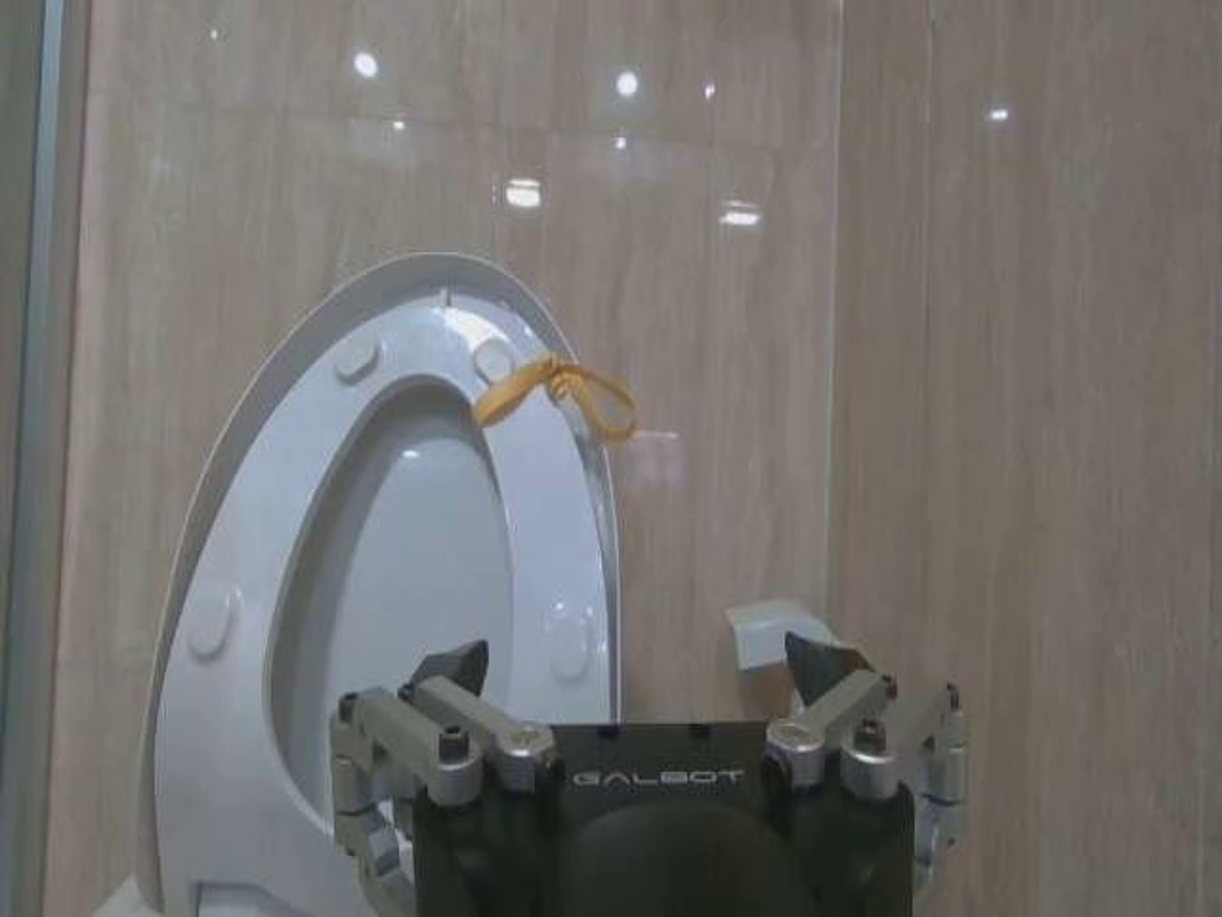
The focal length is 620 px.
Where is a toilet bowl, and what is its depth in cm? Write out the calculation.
Location: (367, 533)
Opposite edges: (172, 584), (615, 584)
Size in pixels = 615 − 172 = 443 px
Physical size ≈ 37.4 cm
Depth = focal length × physical size ÷ size in pixels = 620 × 37.4 ÷ 443 = 52.3 cm
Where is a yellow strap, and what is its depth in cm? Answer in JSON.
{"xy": [569, 381], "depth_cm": 55.2}
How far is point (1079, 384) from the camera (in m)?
0.32
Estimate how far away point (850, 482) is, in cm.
64.0
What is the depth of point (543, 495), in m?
0.53
